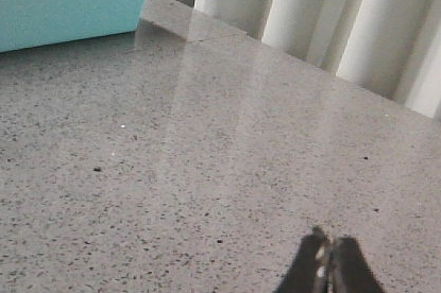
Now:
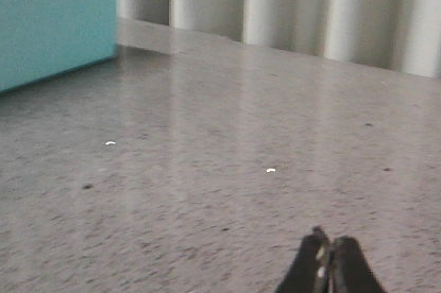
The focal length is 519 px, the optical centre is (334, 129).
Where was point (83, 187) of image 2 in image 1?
[93, 169]
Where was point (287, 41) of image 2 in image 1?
[302, 51]
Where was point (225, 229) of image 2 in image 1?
[219, 241]
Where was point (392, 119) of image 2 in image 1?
[389, 157]
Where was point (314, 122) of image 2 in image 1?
[315, 144]
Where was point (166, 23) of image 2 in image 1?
[190, 6]
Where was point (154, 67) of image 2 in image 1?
[172, 51]
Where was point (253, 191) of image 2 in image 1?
[250, 206]
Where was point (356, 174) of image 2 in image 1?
[347, 208]
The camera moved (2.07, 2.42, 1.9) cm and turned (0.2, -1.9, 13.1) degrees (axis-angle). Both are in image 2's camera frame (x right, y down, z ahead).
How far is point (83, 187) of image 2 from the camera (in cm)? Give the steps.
In image 1: (93, 169)
Lens distortion: small
Without the rotation = (93, 169) rotated by (-0.2, 1.9, -13.1) degrees = (129, 221)
Parallax in x = 129 − 83 = 46 px
Pixels from centre = 129 − 334 = -205 px
Depth = (focal length × move right − pixels from centre × move ahead) / parallax = (519 × 2.07 − (-205) × 1.9) / 46 = (1074.33 − (-389.5)) / 46 = 1463.83 / 46 = 31.8 cm
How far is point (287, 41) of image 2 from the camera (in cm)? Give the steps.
In image 1: (302, 51)
Lens distortion: small
Without the rotation = (302, 51) rotated by (-0.2, 1.9, -13.1) degrees = (303, 60)
Parallax in y = 60 − 41 = 19 px
Pixels from centre = 60 − 129 = -69 px
Depth = (focal length × move down − pixels from centre × move ahead) / parallax = (519 × 2.42 − (-69) × 1.9) / 19 = (1255.98 − (-131.1)) / 19 = 1387.08 / 19 = 73.0 cm
